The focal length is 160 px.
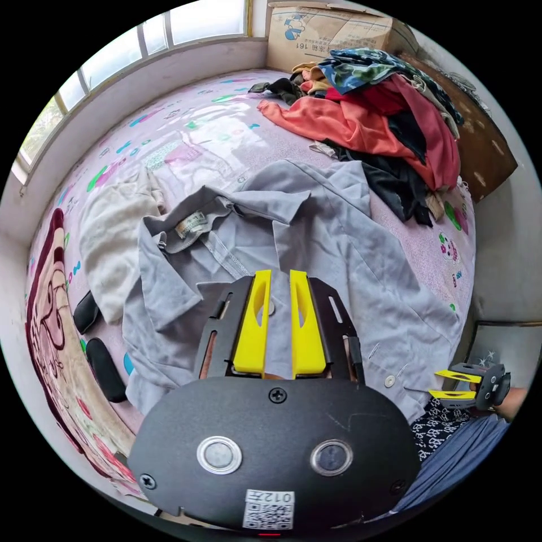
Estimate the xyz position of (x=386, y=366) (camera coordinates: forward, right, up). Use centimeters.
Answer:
(20.4, 19.6, -15.8)

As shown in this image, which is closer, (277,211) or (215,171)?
(277,211)

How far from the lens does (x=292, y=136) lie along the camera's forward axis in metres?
0.342

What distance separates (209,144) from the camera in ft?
1.067

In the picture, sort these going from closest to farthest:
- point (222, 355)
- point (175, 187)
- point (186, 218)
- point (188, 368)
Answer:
1. point (222, 355)
2. point (188, 368)
3. point (186, 218)
4. point (175, 187)

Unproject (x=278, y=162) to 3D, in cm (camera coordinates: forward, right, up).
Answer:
(24.6, 1.0, 20.3)

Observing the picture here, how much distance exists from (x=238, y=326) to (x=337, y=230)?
9.44 inches

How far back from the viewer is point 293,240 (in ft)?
0.786

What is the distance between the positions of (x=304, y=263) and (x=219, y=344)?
19.5cm

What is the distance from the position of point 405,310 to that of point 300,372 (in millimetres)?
291

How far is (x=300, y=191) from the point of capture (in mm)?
253

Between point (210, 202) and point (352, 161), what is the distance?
308mm

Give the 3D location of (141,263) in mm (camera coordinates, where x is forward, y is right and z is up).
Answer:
(185, -192, 16)

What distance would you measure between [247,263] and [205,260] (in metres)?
0.068

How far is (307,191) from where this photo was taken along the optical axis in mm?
249

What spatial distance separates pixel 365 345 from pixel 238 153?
1.589 ft

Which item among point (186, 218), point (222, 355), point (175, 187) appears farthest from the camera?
point (175, 187)

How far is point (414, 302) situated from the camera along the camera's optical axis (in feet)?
0.768

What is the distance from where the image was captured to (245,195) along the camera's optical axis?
0.247m

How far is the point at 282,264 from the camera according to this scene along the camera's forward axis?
23.8 cm

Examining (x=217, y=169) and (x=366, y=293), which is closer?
(x=366, y=293)

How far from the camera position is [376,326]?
22.4cm

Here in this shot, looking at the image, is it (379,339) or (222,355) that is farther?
(379,339)
